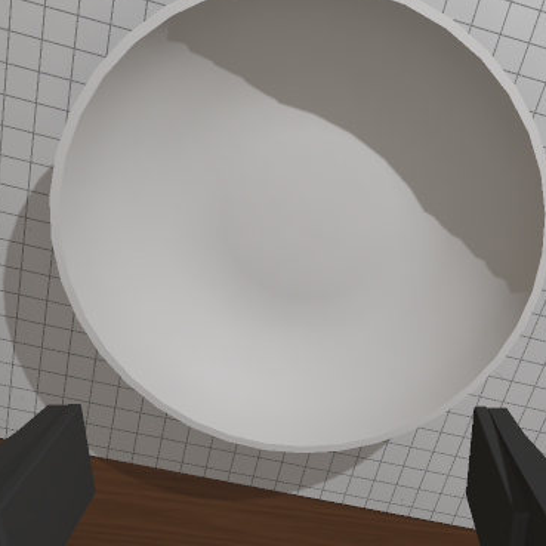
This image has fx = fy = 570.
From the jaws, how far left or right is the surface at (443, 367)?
Around 4.8 centimetres right.
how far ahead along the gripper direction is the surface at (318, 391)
Estimated 12.2 centimetres.
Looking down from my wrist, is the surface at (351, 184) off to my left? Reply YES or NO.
NO
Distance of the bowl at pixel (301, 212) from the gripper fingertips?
It's 13.6 centimetres.
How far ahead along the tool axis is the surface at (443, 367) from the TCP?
About 11.6 centimetres.
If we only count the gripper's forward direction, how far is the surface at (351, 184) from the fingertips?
The surface at (351, 184) is 13.6 centimetres ahead.
